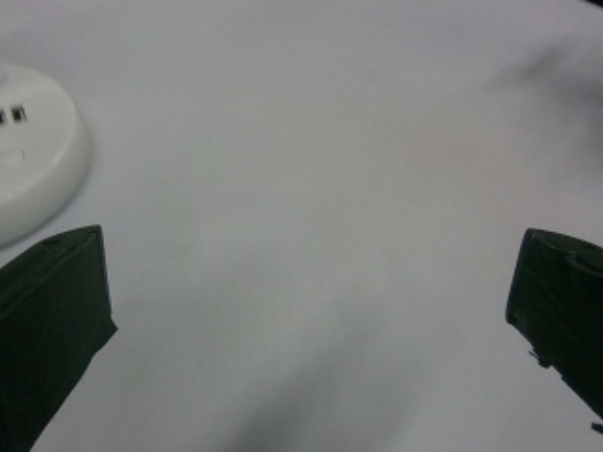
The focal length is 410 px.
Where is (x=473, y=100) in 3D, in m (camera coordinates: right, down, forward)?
(0.132, -0.097, 0.325)

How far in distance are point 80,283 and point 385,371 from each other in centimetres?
14.1

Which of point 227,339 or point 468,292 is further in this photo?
point 468,292

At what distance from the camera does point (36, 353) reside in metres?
0.06

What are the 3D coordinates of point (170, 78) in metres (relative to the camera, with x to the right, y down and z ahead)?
(-0.090, -0.102, 0.275)

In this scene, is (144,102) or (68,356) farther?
(144,102)

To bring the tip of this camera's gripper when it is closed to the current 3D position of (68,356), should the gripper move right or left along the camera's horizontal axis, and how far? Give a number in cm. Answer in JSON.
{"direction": "left", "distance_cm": 4.2}

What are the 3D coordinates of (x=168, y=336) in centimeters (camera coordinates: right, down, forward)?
(-5.6, 4.7, 16.9)

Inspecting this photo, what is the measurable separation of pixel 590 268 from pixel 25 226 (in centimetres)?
20.3

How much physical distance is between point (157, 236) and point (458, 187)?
0.18 metres

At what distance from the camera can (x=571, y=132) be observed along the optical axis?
320 mm

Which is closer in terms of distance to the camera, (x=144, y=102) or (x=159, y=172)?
(x=159, y=172)

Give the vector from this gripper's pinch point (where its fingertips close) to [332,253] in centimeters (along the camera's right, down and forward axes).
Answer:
(1.5, 0.6, 9.8)

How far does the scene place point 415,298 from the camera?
205 mm

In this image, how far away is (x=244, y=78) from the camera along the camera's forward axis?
11.42 inches

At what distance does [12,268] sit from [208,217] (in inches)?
5.69

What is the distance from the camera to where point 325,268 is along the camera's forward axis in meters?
0.20

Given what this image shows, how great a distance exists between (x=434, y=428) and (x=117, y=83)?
0.27 metres

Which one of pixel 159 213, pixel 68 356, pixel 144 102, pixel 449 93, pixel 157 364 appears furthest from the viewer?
pixel 449 93

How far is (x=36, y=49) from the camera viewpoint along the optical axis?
10.59 inches

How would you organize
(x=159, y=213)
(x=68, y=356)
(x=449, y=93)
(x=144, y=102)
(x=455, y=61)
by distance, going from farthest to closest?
(x=455, y=61)
(x=449, y=93)
(x=144, y=102)
(x=159, y=213)
(x=68, y=356)

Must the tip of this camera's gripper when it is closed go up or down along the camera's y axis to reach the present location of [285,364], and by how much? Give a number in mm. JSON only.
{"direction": "down", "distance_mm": 51}

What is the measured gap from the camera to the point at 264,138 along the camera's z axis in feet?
0.84

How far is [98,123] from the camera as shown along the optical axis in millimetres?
237

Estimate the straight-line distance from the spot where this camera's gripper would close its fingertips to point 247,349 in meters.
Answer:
0.08

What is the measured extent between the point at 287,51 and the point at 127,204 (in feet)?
0.62

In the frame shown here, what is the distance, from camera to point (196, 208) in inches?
8.35
